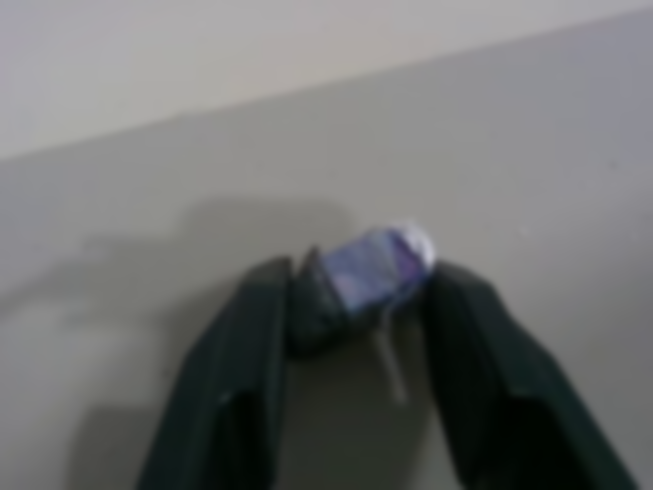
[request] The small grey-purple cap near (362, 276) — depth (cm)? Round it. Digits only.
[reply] 9
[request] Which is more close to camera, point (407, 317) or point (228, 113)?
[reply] point (407, 317)
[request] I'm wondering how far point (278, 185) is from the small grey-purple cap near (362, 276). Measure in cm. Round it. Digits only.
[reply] 5
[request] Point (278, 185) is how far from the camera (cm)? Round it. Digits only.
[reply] 13
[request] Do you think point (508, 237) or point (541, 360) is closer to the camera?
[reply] point (541, 360)
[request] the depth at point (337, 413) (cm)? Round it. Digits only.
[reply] 8
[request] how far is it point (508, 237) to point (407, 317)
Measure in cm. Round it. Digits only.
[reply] 4
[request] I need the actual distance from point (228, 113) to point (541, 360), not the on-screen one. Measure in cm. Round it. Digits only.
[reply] 13
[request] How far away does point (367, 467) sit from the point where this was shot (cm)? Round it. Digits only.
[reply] 8
